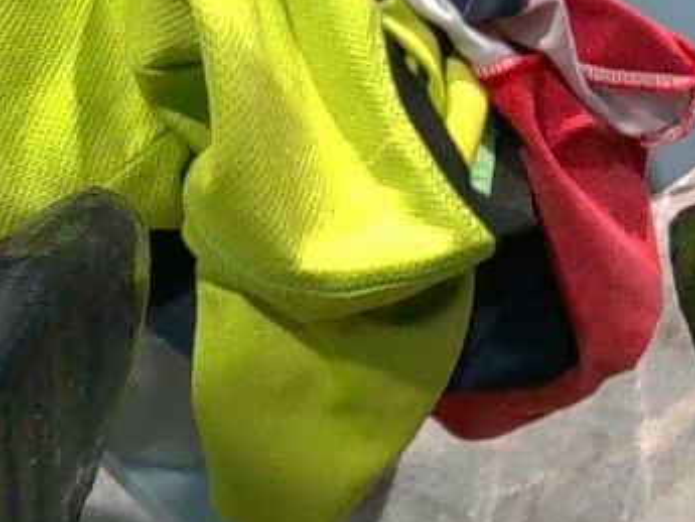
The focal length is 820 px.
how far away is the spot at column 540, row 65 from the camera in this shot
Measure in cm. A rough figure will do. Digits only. 23
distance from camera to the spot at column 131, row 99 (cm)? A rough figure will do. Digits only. 21
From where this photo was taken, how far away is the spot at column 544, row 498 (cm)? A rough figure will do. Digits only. 87
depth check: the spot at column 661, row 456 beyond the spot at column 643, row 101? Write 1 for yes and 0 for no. 1
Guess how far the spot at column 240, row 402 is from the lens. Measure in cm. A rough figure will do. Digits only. 23
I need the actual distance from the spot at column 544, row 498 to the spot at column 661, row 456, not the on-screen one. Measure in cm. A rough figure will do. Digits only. 16
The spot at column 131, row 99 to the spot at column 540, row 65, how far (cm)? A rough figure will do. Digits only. 12
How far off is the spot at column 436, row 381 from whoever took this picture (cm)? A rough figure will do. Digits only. 24
